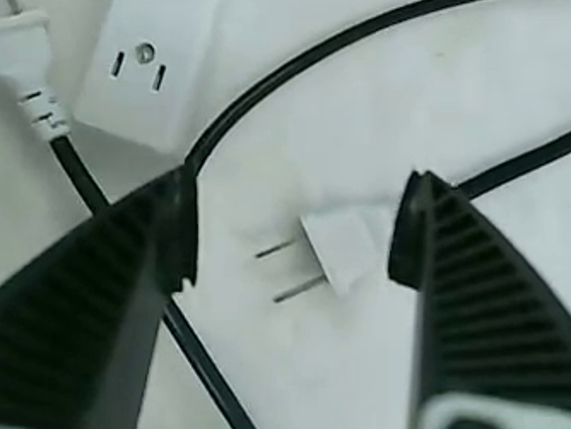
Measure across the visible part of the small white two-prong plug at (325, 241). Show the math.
Real size ≈ 2.2 cm
Opposite edges: (319, 211), (336, 293)
Apparent size = √((336 − 319)² + (293 − 211)²) = 84 px
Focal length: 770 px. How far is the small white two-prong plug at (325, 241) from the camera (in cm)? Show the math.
Depth = focal length × real size / apparent size = 770 × 2.2 / 84 = 20.2 cm
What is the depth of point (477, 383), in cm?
8.5
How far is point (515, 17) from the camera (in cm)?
20.3
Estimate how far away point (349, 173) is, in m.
0.21
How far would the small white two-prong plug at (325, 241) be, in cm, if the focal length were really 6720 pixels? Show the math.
Depth = focal length × real size / apparent size = 6720 × 2.2 / 84 = 176.0 cm
